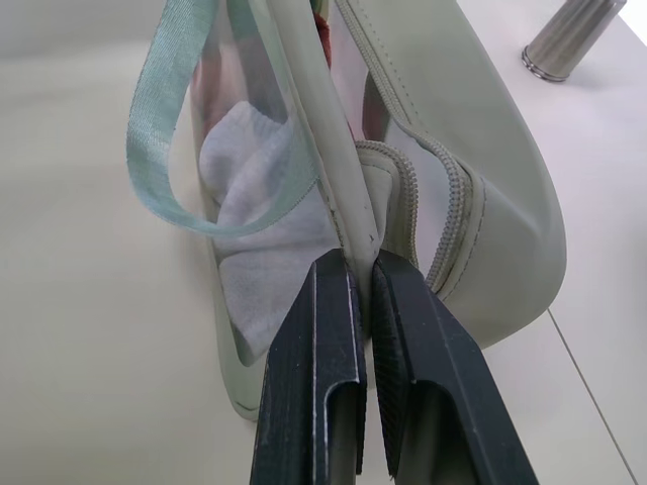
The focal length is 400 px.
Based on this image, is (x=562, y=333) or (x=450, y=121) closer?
(x=450, y=121)

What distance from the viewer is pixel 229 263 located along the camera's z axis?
0.685ft

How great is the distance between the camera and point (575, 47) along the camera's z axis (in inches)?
16.47

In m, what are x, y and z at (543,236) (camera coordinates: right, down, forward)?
(0.061, -0.001, 0.108)

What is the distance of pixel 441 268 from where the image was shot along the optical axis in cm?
9.8

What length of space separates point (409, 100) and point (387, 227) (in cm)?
5.2

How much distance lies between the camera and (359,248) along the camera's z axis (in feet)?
0.277

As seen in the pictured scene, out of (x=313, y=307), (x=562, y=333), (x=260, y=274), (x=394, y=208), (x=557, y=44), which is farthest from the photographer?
(x=557, y=44)

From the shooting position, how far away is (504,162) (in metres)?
0.119

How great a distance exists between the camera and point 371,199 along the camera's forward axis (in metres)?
0.095

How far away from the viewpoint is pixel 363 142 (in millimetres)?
100

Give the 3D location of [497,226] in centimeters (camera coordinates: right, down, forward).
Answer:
(4.4, -0.4, 9.8)

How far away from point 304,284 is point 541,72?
1.567 feet

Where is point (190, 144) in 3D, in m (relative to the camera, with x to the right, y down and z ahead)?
(-0.087, -0.066, 0.271)

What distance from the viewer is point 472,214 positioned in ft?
0.311

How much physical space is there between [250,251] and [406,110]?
113mm

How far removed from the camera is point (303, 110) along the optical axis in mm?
93

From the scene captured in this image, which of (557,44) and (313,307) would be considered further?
(557,44)

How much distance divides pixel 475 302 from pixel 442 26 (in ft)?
0.320

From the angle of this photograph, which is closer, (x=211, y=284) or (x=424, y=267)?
(x=424, y=267)

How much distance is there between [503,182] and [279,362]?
0.085 meters

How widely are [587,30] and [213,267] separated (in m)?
0.443

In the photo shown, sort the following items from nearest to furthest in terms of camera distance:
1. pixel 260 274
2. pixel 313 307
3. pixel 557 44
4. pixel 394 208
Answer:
pixel 313 307 < pixel 394 208 < pixel 260 274 < pixel 557 44
